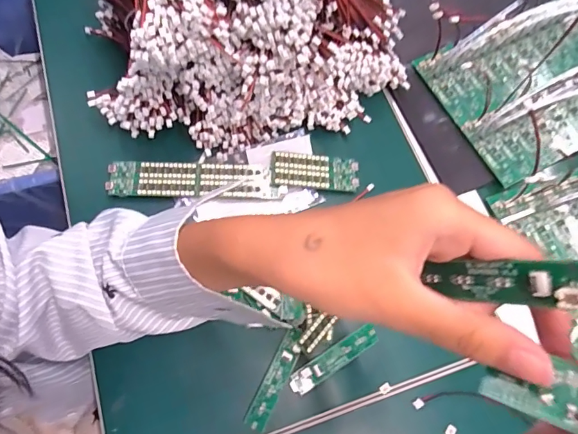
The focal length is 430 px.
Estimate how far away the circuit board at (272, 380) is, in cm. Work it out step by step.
Endpoints: (300, 330), (250, 429)
True span ≈ 9.1 cm
Span in the image = √((300 - 250)² + (429 - 330)²) = 111 px
Distance from the camera = focal length · true span / span in the image = 430 · 9.1 / 111 = 35.3 cm
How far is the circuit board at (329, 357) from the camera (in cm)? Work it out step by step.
Endpoints: (291, 389), (375, 330)
True span ≈ 8.8 cm
Span in the image = √((375 - 291)² + (389 - 330)²) = 103 px
Distance from the camera = focal length · true span / span in the image = 430 · 8.8 / 103 = 36.7 cm
